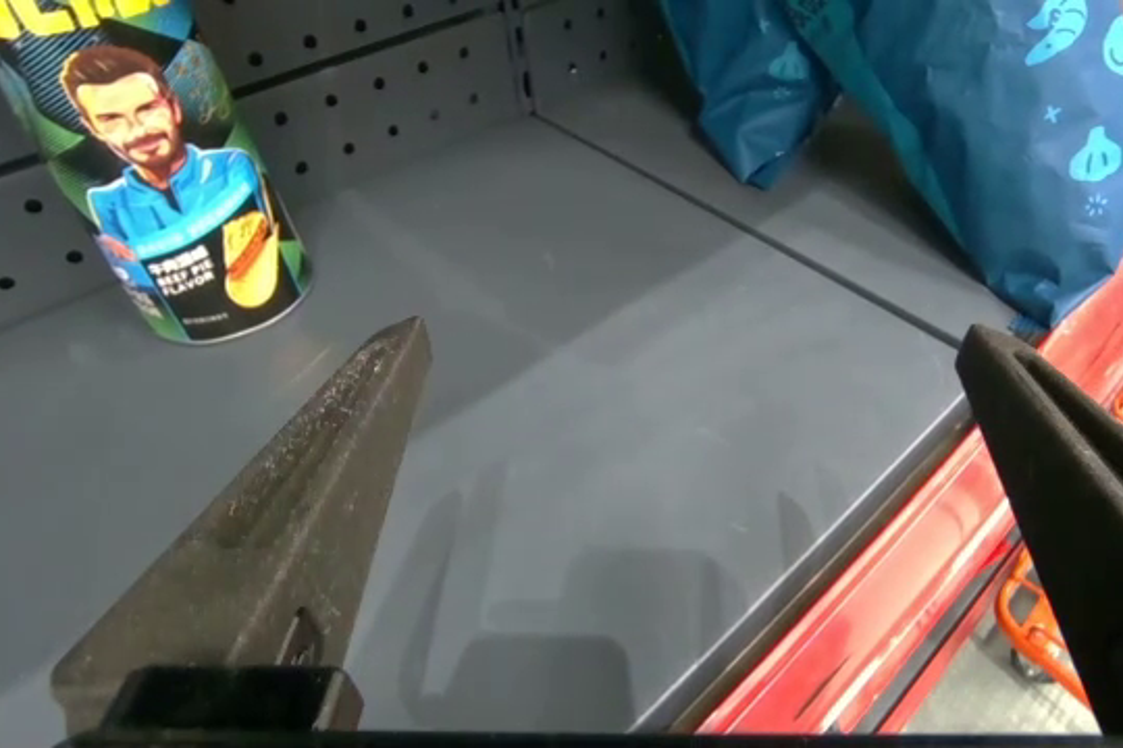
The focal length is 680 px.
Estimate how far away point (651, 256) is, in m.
0.311
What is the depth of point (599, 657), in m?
0.197
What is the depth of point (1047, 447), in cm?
9.8
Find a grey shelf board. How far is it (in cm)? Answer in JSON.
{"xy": [685, 406], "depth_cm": 25.6}
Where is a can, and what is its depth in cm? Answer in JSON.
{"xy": [102, 63], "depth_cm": 22.3}
